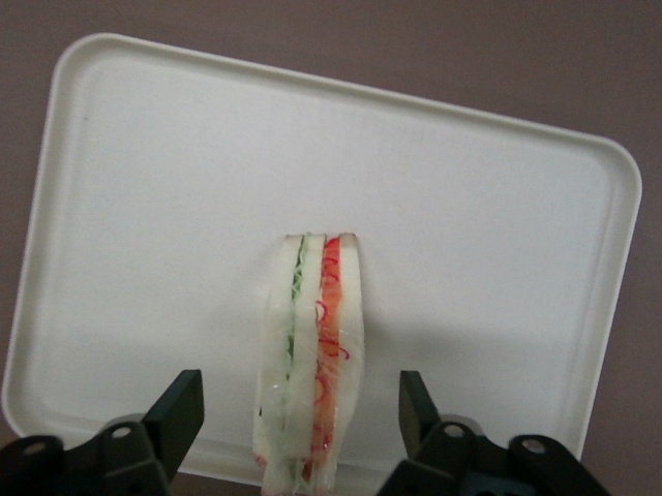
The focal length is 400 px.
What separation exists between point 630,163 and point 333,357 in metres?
0.234

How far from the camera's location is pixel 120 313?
0.262m

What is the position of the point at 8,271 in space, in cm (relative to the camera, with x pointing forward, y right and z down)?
(26.0, -21.2, 1.2)

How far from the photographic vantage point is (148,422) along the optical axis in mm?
115

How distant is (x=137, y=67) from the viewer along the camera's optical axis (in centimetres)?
25.5

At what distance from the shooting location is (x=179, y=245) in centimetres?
26.1

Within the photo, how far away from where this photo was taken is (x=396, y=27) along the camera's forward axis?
0.258 metres

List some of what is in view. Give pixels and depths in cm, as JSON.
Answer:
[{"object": "sandwich", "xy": [310, 351], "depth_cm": 19.7}, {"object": "tray", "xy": [155, 207], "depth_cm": 25.9}]

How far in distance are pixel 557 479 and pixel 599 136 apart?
25.1 cm

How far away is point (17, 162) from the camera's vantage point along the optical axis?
0.845 feet

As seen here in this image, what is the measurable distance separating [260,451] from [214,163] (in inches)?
6.78

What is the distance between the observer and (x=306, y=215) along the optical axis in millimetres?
262

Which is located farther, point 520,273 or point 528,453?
point 520,273

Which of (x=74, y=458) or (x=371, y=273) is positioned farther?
(x=371, y=273)

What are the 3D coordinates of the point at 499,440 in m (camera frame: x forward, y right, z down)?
(0.271, 0.112, 0.128)

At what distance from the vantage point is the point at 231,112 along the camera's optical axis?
258 mm

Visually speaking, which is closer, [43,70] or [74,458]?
[74,458]

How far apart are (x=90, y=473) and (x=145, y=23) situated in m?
0.264
